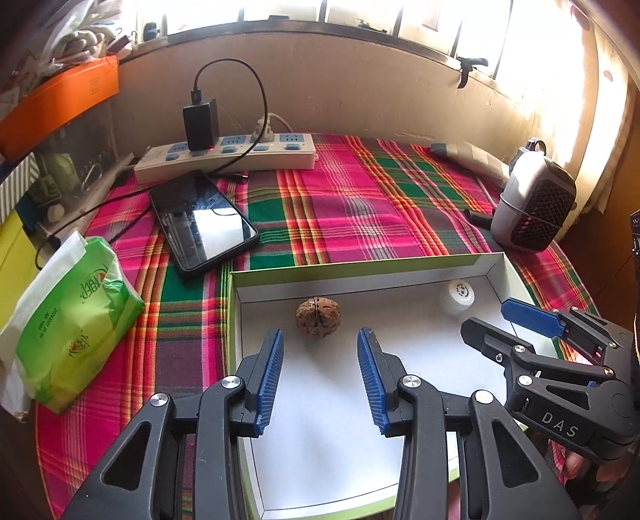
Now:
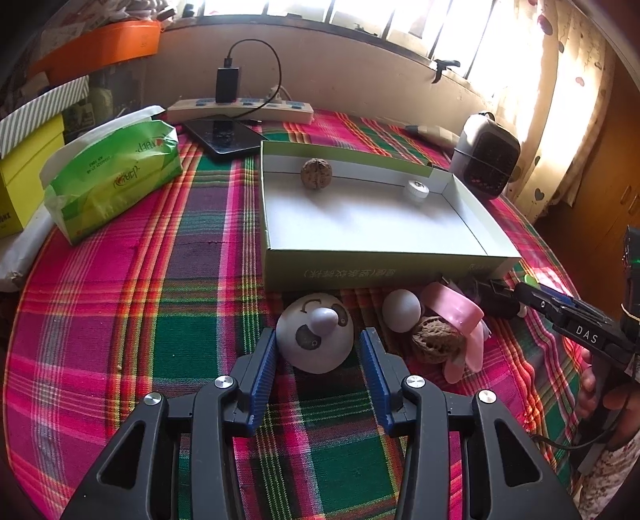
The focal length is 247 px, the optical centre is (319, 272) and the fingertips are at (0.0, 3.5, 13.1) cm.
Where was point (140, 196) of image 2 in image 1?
[104, 360]
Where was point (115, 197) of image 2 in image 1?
[78, 368]
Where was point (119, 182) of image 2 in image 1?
[75, 350]
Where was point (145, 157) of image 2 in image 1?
[90, 317]
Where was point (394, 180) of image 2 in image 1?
[428, 279]
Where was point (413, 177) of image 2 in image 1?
[453, 273]
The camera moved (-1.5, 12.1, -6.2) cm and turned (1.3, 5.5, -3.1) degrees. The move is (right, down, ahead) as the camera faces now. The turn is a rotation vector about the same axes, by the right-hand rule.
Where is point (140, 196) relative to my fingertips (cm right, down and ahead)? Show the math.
In image 1: (104, 360)
Lens distortion: too large to triangulate
Estimated depth ≈ 16.2 cm
Right of the camera ≈ -15.2 cm
Down from the camera ≈ -6.4 cm
Offset = (right, down, depth) − fingertips = (-15.2, -6.4, 16.2) − (0.0, 3.5, 13.1) = (-15.2, -9.9, 3.1) cm
If I closed now, would that point be between the fingertips? no
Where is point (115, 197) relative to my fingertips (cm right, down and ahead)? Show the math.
In image 1: (78, 368)
Lens distortion: too large to triangulate
Estimated depth ≈ 14.1 cm
Right of the camera ≈ -16.5 cm
Down from the camera ≈ -6.0 cm
Offset = (right, down, depth) − fingertips = (-16.5, -6.0, 14.1) − (0.0, 3.5, 13.1) = (-16.5, -9.5, 1.0) cm
If I closed now, would that point be between the fingertips? no
